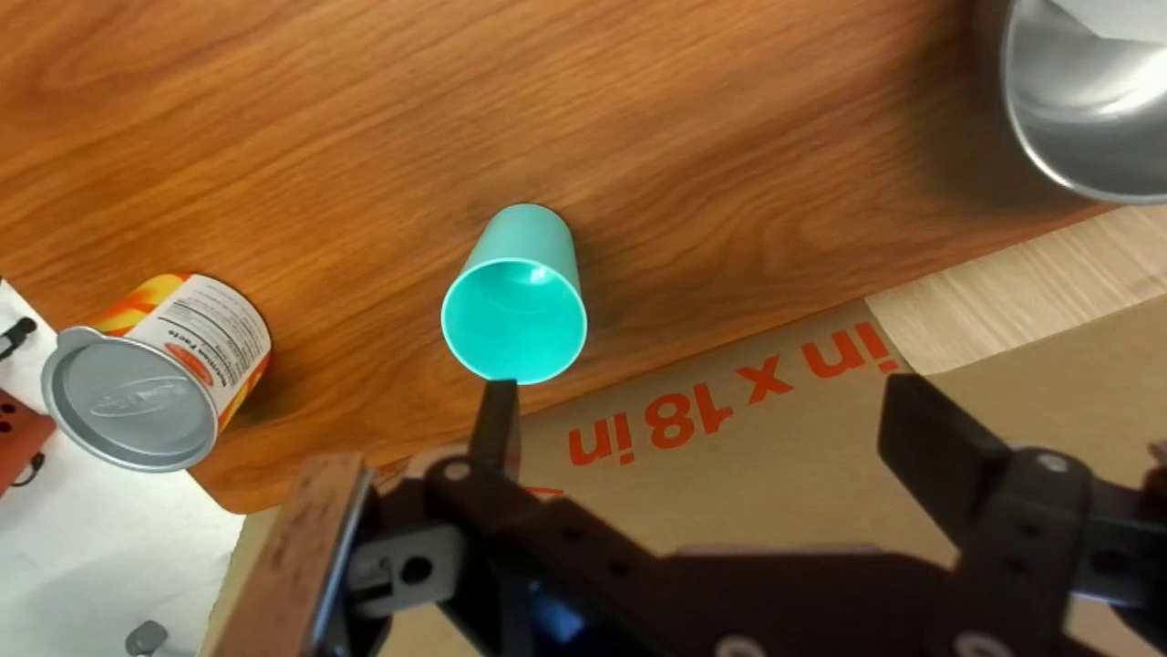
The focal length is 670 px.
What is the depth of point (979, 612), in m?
0.075
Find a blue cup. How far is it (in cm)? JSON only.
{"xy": [512, 307], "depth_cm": 28.3}
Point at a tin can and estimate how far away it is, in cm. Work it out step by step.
Pixel: (151, 375)
Opposite edges: (93, 453), (212, 279)
Apparent span = sqrt((212 - 93)**2 + (453 - 279)**2) = 211 px
Actual span ~ 8.3 cm
Distance from the camera = focal length * actual span / apparent span = 670 * 8.3 / 211 = 26.4 cm
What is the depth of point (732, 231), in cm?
27.7
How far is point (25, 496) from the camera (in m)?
1.375
